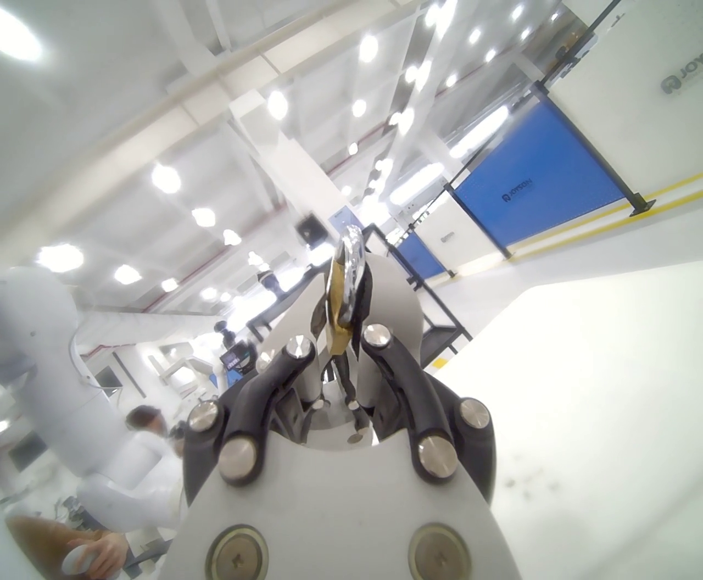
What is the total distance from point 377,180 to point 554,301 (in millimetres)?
5291

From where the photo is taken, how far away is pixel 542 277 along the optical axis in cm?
219.4

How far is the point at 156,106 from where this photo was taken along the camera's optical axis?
2.304m

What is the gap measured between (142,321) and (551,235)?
6055 millimetres

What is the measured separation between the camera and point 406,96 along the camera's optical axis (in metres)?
4.246

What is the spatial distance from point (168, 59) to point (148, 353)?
4.711 m

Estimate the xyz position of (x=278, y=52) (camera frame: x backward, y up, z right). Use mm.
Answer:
(-2522, 2273, -714)

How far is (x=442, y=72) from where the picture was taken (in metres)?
3.768

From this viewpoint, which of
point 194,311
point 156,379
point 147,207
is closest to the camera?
point 147,207

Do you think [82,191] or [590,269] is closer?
[590,269]

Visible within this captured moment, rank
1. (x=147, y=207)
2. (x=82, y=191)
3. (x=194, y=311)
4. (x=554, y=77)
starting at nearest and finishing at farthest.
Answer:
1. (x=554, y=77)
2. (x=82, y=191)
3. (x=147, y=207)
4. (x=194, y=311)

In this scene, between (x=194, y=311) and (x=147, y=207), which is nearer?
(x=147, y=207)

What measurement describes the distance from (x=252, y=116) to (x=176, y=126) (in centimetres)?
71.0

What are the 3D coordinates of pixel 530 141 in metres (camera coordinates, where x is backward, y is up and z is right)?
(-2.109, 1.142, 1.490)

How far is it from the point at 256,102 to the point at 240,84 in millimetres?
301

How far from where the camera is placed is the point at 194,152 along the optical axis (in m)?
2.856

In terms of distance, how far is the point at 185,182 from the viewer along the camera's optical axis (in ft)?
10.172

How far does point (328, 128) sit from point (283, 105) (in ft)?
3.230

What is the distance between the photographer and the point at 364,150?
183.44 inches

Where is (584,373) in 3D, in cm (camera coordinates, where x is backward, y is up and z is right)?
(-31.5, -11.7, 29.3)

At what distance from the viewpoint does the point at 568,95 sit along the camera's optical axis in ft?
5.416

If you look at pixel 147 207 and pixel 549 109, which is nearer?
pixel 549 109

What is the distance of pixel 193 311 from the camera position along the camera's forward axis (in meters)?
5.552
